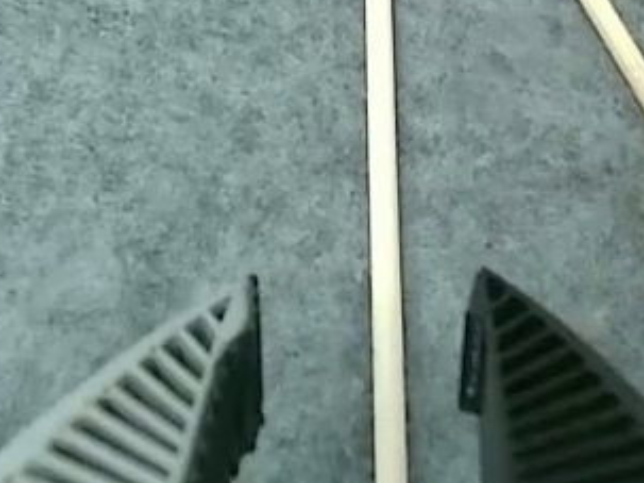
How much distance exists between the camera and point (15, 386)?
0.584ft

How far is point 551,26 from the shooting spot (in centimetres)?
21.3

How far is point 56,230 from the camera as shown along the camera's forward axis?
18.7cm

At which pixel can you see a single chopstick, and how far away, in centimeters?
(377, 179), 19.6 centimeters

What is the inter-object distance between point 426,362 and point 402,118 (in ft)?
0.169

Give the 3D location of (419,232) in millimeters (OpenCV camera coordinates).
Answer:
(20, -2, 196)

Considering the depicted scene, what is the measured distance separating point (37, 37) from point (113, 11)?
0.016 metres

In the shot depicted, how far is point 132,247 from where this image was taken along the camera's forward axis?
0.188m

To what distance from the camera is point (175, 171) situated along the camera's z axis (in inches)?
7.60

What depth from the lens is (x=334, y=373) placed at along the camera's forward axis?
0.611ft

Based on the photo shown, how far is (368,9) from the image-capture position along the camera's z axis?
0.682ft

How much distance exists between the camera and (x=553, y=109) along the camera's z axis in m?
0.207

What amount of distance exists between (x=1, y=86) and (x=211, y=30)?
0.043 metres

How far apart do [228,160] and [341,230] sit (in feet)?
0.088

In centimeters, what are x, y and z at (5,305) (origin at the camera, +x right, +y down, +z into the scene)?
(-5.8, 1.1, 18.2)
